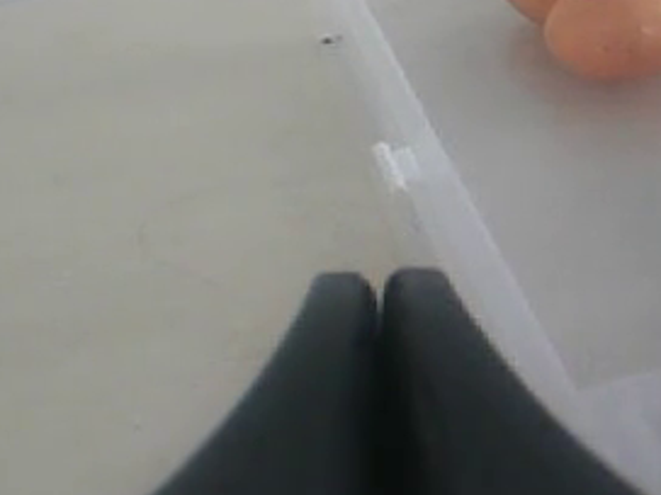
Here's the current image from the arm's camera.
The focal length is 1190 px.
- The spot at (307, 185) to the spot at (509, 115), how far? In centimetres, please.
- 7 cm
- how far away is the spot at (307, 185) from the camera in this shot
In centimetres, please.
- 36 cm
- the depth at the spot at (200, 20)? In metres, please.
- 0.45 m
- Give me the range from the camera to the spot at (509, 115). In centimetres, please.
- 38 cm
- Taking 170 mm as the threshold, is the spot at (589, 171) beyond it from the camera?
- yes
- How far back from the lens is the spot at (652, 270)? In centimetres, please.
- 31 cm
